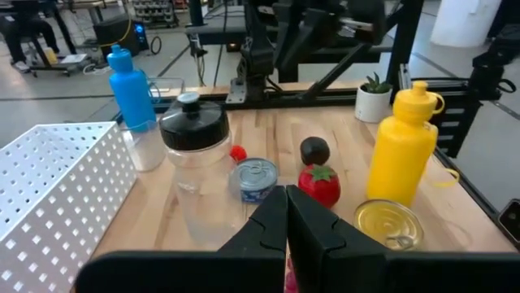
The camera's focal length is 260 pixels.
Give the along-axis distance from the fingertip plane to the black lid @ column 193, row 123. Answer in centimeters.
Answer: Approximately 13.8 cm.
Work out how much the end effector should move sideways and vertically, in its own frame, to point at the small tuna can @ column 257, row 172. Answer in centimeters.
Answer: Left 2.0 cm, then down 13.7 cm.
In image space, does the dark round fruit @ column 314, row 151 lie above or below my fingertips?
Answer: Above.
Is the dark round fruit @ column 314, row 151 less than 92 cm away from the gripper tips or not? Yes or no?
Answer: Yes.
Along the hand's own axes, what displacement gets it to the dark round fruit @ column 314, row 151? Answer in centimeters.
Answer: Right 8.3 cm, then down 11.1 cm, then forward 34.7 cm.
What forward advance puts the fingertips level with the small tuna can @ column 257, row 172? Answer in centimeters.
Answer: Approximately 31.6 cm.
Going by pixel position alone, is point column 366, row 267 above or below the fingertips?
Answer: Below.
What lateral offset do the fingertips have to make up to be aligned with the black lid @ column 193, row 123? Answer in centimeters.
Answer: Left 7.3 cm.
